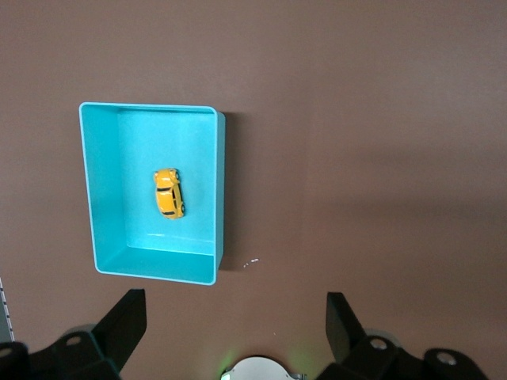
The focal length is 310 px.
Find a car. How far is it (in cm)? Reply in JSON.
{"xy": [168, 191], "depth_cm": 59.6}
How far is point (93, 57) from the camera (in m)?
0.594
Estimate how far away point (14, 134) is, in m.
0.653
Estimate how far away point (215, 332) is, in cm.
71.6
